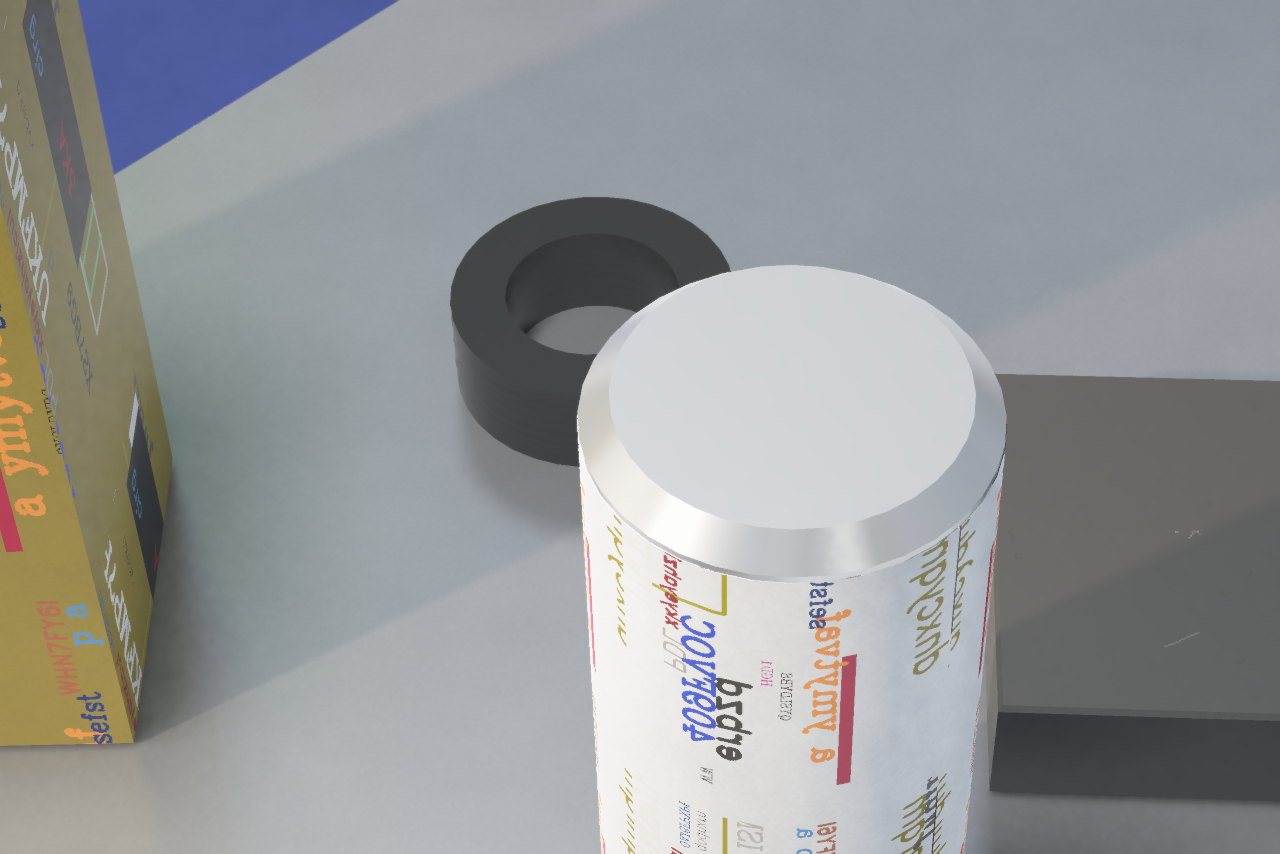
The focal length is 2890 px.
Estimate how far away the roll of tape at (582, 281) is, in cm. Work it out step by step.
Physical size ≈ 5.3 cm
Endpoints: (476, 420), (643, 203)
Size in pixels = √((643 - 476)² + (420 - 203)²) = 274 px
Depth = focal length × physical size / size in pixels = 2890 × 5.3 / 274 = 55.9 cm
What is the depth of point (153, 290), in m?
0.563
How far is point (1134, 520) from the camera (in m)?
0.487
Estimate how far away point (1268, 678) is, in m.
0.463
